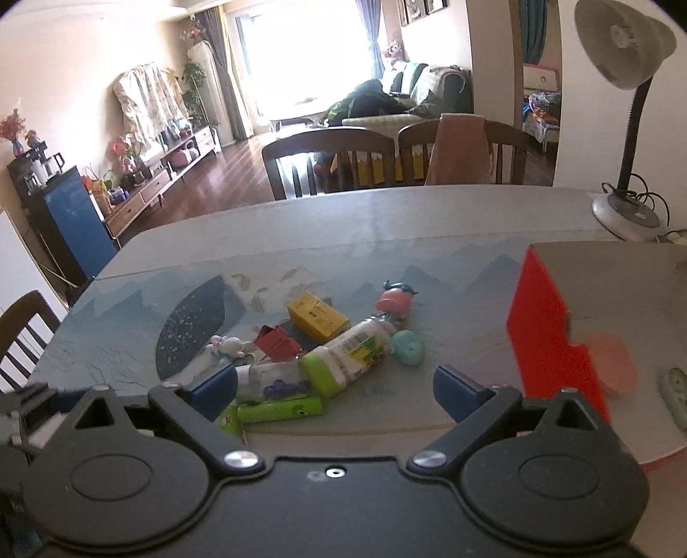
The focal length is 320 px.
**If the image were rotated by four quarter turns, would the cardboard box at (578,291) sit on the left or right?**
right

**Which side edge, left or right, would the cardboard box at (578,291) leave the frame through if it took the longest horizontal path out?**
left

